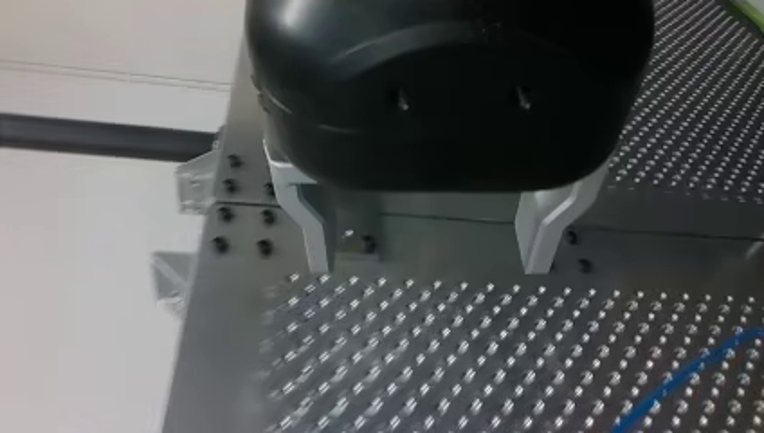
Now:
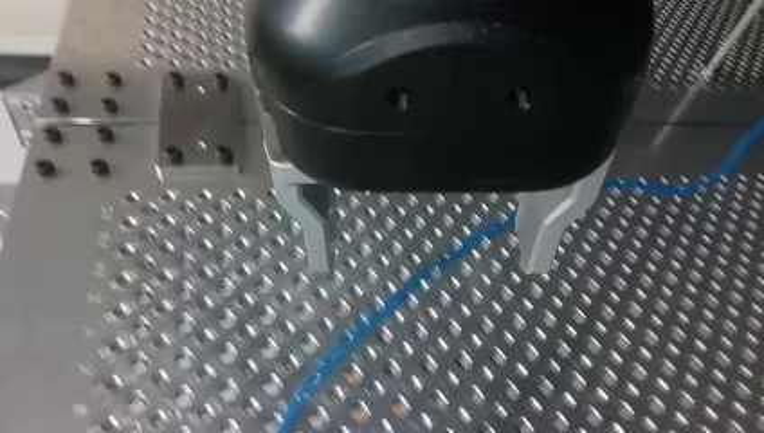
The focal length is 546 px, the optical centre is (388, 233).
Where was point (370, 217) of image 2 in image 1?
[497, 315]
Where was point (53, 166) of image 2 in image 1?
[226, 243]
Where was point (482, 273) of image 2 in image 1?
[603, 383]
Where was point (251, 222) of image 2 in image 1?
[392, 311]
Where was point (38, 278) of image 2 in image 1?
[217, 347]
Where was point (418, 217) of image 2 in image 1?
[542, 319]
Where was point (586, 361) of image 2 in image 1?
out of view
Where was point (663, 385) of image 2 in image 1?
out of view
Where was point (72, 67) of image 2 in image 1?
[239, 151]
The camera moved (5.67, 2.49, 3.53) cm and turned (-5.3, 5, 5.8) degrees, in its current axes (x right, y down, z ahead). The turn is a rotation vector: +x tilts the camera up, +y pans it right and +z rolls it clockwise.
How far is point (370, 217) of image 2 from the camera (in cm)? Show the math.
Same point in image 1: (497, 315)
Lens distortion: small
With the camera's turn undone = (497, 315) rotated by (5.3, -5, -5.8) degrees = (453, 254)
Parallax in x = 453 - 370 = 83 px
Pixels from centre = 453 - 388 = 65 px
Depth = (focal length * move right - pixels from centre * move ahead) / parallax = (546 * 5.67 - 65 * 3.53) / 83 = (3095.82 - 229.45) / 83 = 2866.37 / 83 = 34.5 cm
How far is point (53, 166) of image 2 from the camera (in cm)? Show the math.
Same point in image 1: (226, 243)
Lens distortion: small
With the camera's turn undone = (226, 243) rotated by (5.3, -5, -5.8) degrees = (172, 211)
Parallax in x = 172 - 53 = 119 px
Pixels from centre = 172 - 388 = -216 px
Depth = (focal length * move right - pixels from centre * move ahead) / parallax = (546 * 5.67 - (-216) * 3.53) / 119 = (3095.82 - (-762.48)) / 119 = 3858.3 / 119 = 32.4 cm
